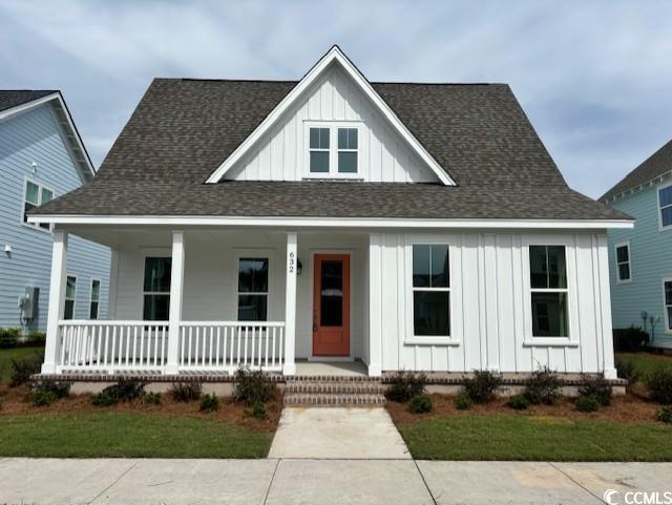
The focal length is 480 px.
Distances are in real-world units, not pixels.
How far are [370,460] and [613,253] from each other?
63.8 ft

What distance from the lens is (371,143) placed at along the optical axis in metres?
11.3

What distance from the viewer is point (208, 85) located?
573 inches

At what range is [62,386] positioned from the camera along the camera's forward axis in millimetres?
8555

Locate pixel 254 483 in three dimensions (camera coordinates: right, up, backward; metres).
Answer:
(-0.84, -2.39, -5.01)

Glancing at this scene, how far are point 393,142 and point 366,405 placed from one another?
601 centimetres

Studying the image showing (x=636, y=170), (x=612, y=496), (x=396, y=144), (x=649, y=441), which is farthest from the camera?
(x=636, y=170)

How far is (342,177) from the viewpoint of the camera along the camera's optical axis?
11.2m

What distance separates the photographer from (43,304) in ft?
58.1

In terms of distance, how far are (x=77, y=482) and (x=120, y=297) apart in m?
6.91

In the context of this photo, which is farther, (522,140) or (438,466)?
(522,140)

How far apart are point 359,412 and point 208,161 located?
7.10 m

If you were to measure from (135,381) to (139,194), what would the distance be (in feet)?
12.6

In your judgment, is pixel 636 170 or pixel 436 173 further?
pixel 636 170

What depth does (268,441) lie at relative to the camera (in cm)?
645

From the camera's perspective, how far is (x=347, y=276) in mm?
11469

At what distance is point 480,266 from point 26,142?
15914 millimetres

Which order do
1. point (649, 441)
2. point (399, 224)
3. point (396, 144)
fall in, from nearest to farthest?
point (649, 441)
point (399, 224)
point (396, 144)

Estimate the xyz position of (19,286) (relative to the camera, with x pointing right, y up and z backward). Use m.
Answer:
(-10.66, -1.13, -16.30)

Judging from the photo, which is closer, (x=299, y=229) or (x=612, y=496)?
(x=612, y=496)

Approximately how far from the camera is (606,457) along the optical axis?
5.94m

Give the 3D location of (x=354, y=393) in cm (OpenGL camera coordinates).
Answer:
(33, -252, -866)

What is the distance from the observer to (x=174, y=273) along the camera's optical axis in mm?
9328
